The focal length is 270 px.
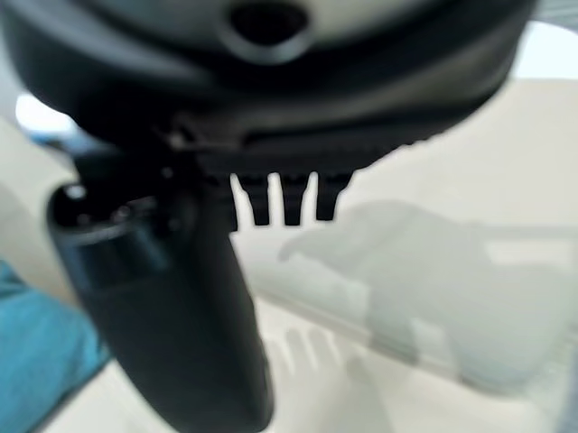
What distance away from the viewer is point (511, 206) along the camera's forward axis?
0.21 m

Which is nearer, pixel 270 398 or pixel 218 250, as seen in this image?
pixel 218 250

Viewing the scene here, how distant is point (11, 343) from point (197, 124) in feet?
1.33

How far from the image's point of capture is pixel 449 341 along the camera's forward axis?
0.21 m

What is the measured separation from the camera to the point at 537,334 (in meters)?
0.19

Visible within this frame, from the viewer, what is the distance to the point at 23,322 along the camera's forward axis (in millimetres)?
307

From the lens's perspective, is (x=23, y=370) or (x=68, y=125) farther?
(x=23, y=370)

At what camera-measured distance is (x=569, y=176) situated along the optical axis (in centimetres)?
19.7

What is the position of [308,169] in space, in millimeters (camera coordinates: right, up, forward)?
(5, 15, 71)

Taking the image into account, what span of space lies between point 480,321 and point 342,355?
111 mm

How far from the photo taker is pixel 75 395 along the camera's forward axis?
31.6 centimetres

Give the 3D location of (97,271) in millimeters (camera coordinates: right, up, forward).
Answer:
(-37, -9, 53)

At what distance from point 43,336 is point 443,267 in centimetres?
42.8

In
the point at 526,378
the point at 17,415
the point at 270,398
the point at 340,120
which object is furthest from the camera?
the point at 17,415

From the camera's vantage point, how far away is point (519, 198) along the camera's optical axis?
20.7 cm

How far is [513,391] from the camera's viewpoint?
0.633ft

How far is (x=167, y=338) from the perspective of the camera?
0.214ft

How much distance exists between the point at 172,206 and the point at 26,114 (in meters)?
0.04

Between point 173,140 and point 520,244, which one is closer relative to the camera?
point 173,140

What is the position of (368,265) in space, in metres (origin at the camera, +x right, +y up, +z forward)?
(0.071, -0.036, 0.243)

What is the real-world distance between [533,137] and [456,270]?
11.8 centimetres

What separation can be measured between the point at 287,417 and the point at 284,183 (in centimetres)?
21.0

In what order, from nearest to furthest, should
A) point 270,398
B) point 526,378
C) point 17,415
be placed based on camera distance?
point 270,398
point 526,378
point 17,415
